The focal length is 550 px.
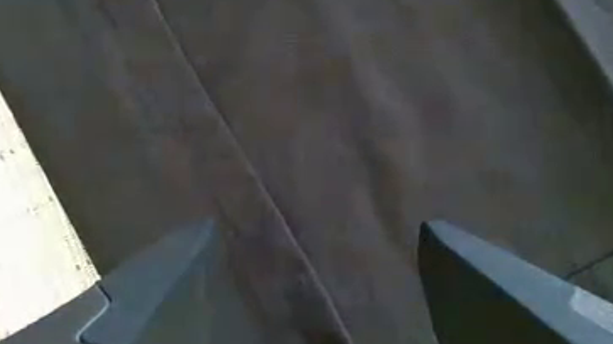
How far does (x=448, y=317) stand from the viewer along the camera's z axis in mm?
95

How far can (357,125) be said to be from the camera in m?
0.176

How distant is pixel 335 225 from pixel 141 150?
0.067 meters

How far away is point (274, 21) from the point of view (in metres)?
0.175

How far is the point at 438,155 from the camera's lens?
0.577 ft

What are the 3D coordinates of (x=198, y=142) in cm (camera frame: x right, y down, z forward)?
(-3.5, -1.0, 17.7)

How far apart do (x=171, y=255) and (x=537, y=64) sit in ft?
0.452

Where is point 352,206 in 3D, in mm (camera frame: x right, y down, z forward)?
(14, 11, 177)

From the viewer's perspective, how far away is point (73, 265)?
178mm

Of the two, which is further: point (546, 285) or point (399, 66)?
point (399, 66)

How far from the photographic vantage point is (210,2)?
0.575 feet

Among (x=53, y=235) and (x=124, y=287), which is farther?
(x=53, y=235)

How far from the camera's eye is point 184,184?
0.177 metres

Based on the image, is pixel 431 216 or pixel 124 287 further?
pixel 431 216

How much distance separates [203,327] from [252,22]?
0.364 feet

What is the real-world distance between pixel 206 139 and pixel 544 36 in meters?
0.111

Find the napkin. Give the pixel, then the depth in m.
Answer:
(220,63), 0.176 m

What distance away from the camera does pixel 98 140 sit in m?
0.177
